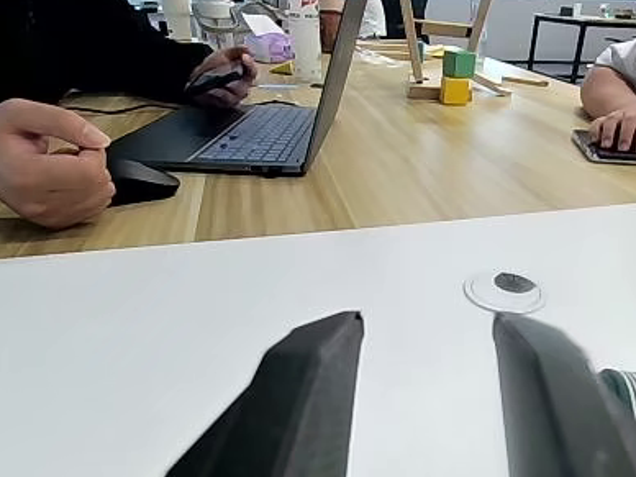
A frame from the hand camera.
Operator: How far back from the lens is the point at (371, 228)? Use inches. Format: JSON
Robot: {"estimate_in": 15.9}
Operator: Can you tell how far the point at (238, 58) is from the camera? Use inches. Format: JSON
Robot: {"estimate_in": 30.6}
Operator: What's the camera's distance to the point at (113, 277)? Use inches. Format: JSON
Robot: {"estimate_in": 13.7}
